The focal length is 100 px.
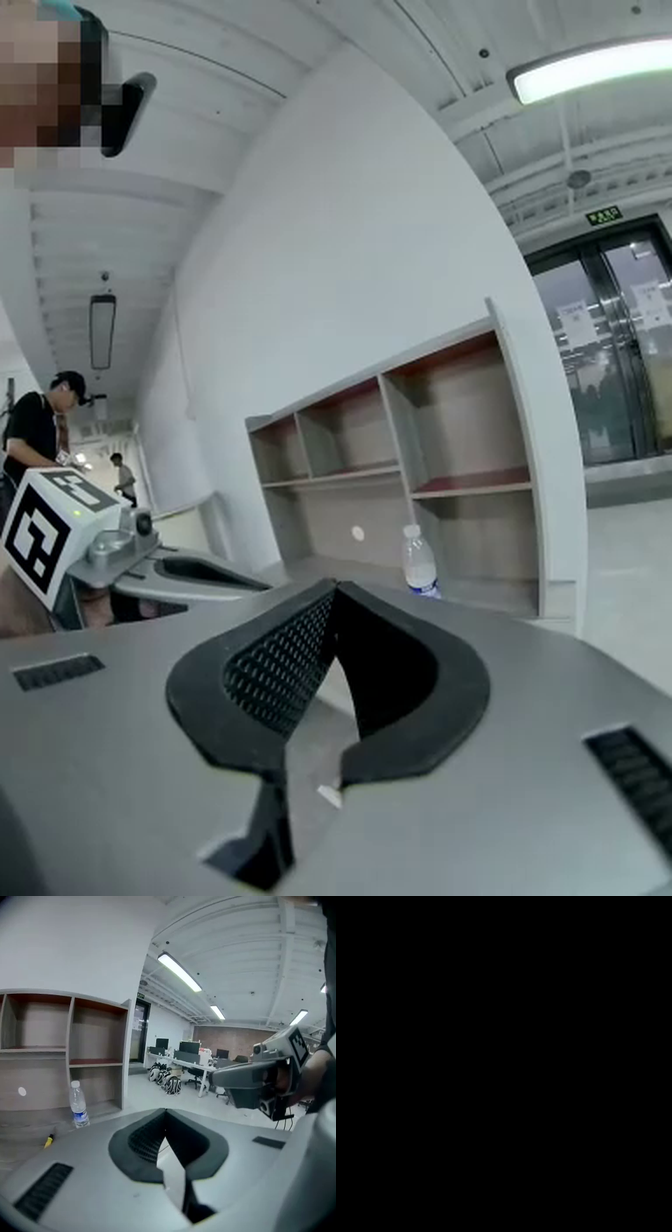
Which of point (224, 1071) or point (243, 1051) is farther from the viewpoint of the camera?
point (243, 1051)

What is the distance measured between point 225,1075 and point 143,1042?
365.7cm

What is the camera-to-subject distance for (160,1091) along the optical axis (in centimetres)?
236.8

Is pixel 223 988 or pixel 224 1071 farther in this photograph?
pixel 223 988

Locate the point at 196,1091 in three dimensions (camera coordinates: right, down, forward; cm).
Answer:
(78.7, 75.1, 262.3)

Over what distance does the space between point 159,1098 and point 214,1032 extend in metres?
4.383

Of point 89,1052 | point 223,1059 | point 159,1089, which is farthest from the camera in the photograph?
point 159,1089

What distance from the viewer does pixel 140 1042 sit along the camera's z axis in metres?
3.542

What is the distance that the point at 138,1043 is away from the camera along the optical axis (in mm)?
3516

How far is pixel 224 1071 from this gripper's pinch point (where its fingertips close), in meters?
0.092

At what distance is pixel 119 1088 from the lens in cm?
50.6

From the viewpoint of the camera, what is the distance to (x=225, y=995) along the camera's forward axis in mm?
2329

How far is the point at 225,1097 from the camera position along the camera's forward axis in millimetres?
2369

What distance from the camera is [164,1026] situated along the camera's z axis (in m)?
3.984

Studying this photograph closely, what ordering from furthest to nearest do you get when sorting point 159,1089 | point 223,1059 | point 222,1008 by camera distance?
1. point 222,1008
2. point 159,1089
3. point 223,1059

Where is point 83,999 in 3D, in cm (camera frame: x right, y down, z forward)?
(-32.9, -25.5, 26.9)

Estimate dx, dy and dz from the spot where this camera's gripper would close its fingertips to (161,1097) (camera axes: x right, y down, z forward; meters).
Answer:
(-0.136, 0.683, 1.963)

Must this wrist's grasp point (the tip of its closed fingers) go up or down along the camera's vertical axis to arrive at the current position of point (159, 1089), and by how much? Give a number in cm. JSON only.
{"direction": "down", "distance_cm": 59.5}

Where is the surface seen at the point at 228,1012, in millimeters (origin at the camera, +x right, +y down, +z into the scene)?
(2502, -2071, 3436)

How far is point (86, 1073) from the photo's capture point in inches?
17.41

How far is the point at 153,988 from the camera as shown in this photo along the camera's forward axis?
103.15 inches

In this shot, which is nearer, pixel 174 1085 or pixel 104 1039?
pixel 104 1039

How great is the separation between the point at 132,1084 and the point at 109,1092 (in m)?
2.032

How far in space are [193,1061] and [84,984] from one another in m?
2.375

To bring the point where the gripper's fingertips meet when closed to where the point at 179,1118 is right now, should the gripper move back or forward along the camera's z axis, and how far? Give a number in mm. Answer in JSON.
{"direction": "back", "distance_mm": 26}

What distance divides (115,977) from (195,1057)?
222.5 cm

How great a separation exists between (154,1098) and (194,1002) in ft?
11.120
